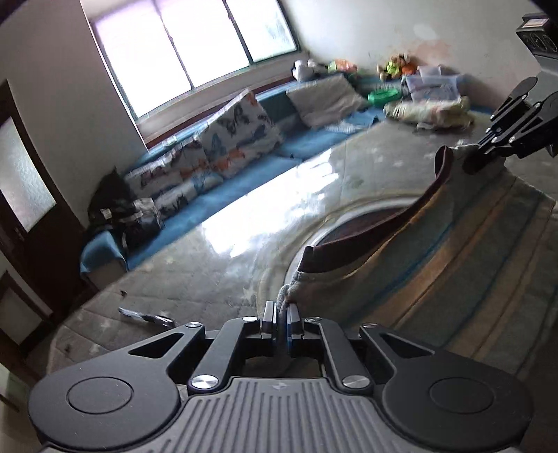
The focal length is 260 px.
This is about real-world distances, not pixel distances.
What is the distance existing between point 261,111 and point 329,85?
0.643 meters

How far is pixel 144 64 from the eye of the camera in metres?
1.841

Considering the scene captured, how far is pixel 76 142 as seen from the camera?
1.331m

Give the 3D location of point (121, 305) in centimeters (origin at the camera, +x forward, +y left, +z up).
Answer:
(36.3, 26.5, -10.1)

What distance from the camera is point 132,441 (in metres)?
0.035

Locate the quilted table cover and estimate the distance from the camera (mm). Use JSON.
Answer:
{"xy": [216, 286], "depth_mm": 320}

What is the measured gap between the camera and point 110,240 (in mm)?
1112

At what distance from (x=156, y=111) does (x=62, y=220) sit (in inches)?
52.39

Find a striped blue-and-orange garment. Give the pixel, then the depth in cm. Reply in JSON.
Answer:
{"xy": [471, 244], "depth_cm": 21.9}

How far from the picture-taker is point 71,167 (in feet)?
4.543

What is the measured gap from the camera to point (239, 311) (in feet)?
0.892

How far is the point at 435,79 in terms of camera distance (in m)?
1.237

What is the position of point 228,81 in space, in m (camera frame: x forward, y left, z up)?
(2.200, 0.531, 1.653)

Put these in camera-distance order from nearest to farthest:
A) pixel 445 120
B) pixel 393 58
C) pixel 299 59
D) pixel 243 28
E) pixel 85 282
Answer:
pixel 445 120 → pixel 85 282 → pixel 393 58 → pixel 243 28 → pixel 299 59

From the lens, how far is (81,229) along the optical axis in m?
1.583

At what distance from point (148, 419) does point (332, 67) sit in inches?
104.74

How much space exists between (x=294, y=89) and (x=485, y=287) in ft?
6.715

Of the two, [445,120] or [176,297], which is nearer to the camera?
[176,297]

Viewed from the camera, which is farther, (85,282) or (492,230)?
(85,282)
